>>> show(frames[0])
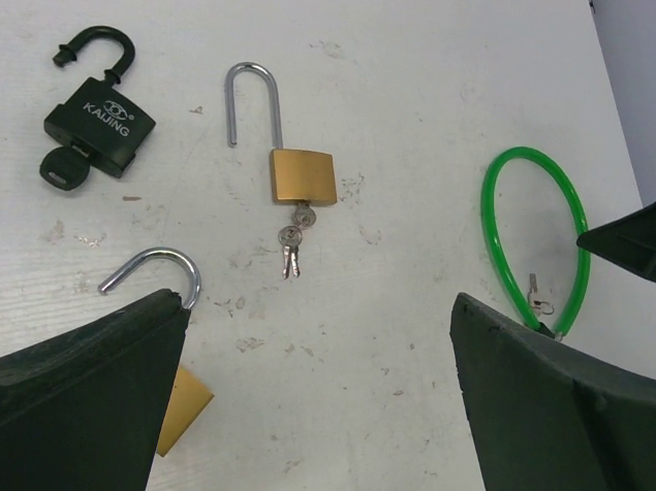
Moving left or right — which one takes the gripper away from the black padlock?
right
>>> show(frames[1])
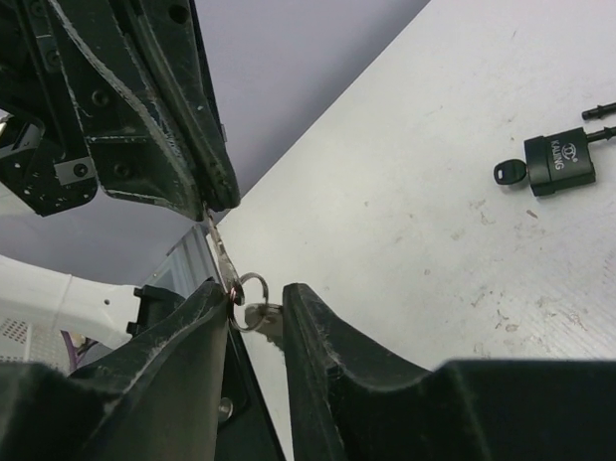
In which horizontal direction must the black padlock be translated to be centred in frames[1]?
left
